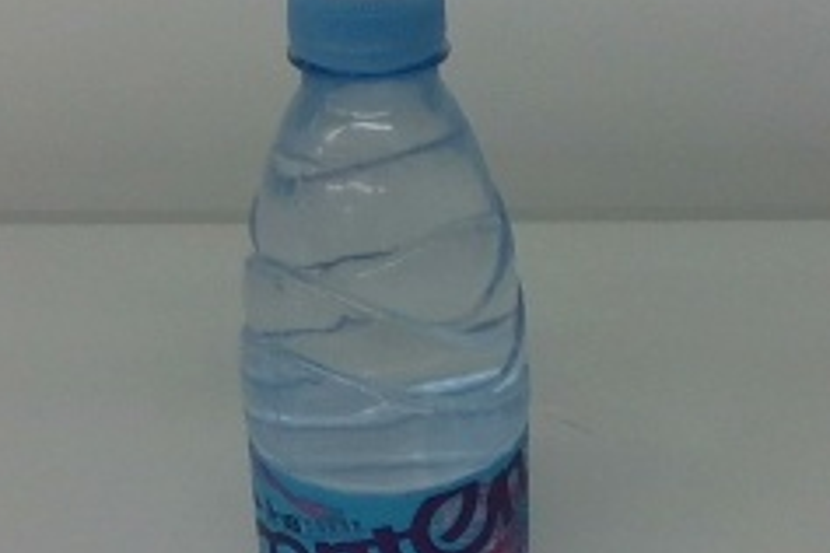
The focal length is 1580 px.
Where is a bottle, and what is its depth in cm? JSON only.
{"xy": [386, 386], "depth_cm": 31.8}
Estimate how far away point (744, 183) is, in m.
0.622
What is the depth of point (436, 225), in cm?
30.8
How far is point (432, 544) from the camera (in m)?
0.336
